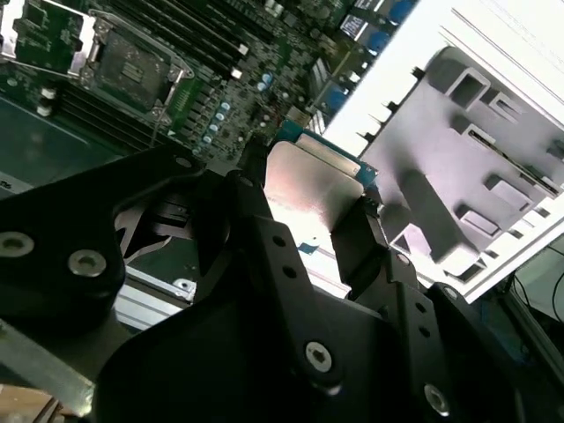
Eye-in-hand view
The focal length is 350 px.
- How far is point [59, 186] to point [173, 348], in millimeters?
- 45 millimeters
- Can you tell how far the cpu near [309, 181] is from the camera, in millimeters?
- 142 millimeters
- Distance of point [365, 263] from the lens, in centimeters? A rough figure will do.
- 13 centimeters
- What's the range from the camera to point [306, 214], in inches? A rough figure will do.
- 6 inches
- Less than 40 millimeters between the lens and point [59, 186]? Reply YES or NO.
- NO
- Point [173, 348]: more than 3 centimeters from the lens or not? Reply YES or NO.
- YES
